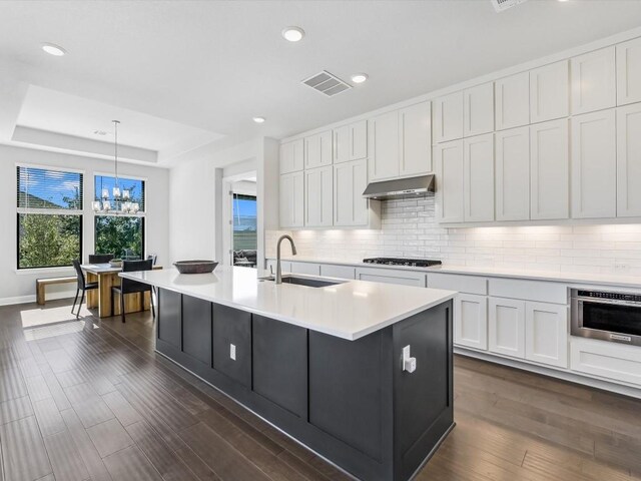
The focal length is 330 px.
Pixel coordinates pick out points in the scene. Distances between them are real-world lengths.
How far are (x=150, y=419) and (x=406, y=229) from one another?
136 inches

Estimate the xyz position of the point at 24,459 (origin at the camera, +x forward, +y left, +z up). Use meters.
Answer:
(1.91, 1.73, -1.28)

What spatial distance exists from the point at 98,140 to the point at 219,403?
6.33m

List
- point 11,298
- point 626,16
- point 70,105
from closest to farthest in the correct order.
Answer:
point 626,16
point 70,105
point 11,298

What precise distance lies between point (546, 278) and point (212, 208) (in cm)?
587

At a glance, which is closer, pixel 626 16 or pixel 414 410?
pixel 414 410

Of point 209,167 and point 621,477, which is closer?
point 621,477

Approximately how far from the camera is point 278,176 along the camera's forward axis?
564 centimetres

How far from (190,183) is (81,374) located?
5148 millimetres

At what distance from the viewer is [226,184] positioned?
268 inches

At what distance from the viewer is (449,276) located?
3426 millimetres

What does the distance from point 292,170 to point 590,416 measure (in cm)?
457

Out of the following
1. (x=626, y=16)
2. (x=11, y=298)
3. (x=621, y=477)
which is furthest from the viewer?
(x=11, y=298)

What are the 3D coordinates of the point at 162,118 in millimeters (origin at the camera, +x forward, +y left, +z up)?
(4875, 2358, 1819)

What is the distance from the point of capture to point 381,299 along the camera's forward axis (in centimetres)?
203

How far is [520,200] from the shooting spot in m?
3.18

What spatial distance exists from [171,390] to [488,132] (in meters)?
3.85

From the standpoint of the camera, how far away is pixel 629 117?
2.64 m

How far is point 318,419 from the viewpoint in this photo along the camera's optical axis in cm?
193

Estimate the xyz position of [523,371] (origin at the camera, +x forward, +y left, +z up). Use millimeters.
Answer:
(3068, -1908, -1230)

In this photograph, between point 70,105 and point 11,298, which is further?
point 11,298

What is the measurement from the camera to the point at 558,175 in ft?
9.74

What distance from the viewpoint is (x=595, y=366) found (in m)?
2.68
